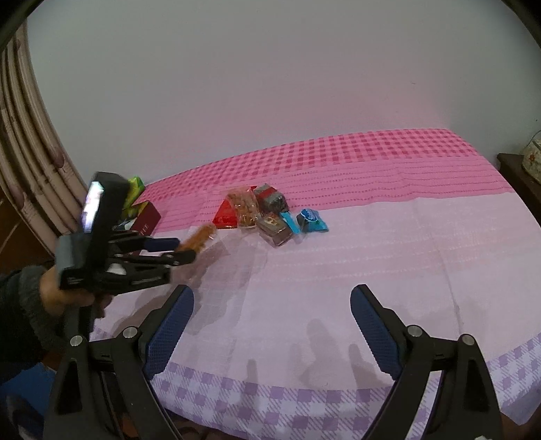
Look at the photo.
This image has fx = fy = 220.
Input: Need the closer of the surface at <350, 236> and the surface at <365, 153> to the camera.
Output: The surface at <350, 236>.
Input: How far does the camera sit from the surface at <133, 86>?
Output: 47.9 cm.
Input: How far into the scene is the surface at <180, 261>, counting from the camera?
Output: 22.7 cm.
Input: For this image, determine the depth of the surface at <410, 166>.
Output: 33.9 cm.
Input: Is distance camera to the surface at <224, 330> smaller than 50 cm? Reply YES or NO.
Output: YES.
Input: Tell me the distance from the viewpoint to the surface at <350, 212>.
Output: 29.7 cm.
